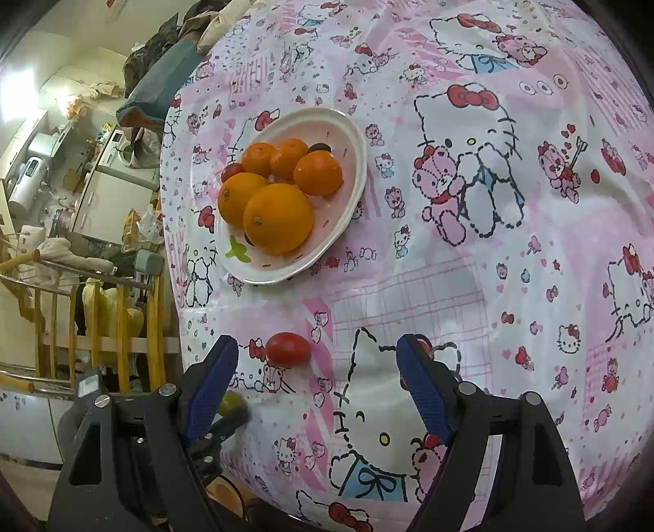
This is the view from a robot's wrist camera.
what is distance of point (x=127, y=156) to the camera 186.0 centimeters or so.
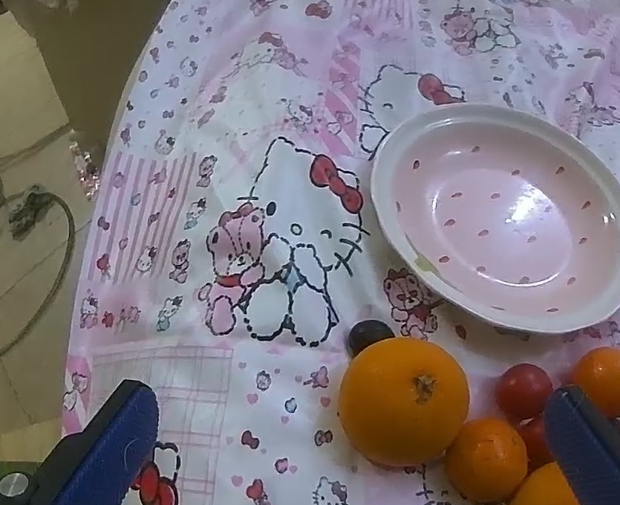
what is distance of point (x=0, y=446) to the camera 52.2 centimeters or so.
